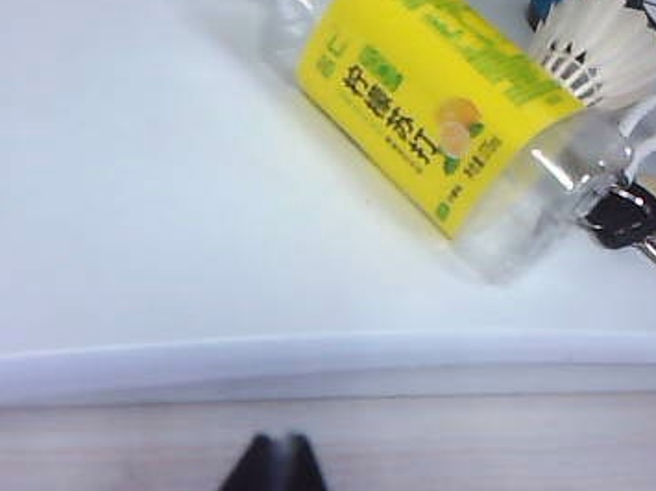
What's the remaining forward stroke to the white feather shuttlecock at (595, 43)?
~264 millimetres

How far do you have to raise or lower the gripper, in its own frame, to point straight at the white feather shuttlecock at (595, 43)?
63 millimetres down

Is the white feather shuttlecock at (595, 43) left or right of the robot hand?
Right

